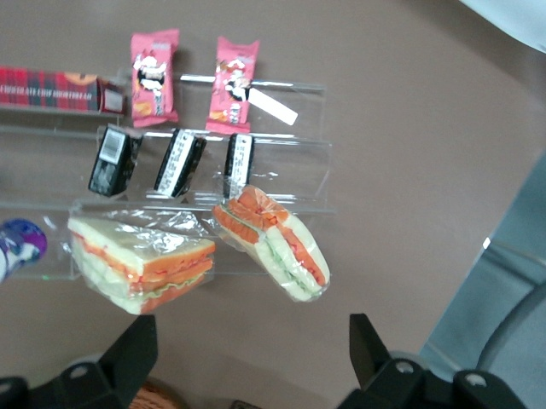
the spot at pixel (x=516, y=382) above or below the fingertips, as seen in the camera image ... Below.
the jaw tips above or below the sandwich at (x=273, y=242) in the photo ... Below.
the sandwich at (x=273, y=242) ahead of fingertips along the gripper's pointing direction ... 5 inches.
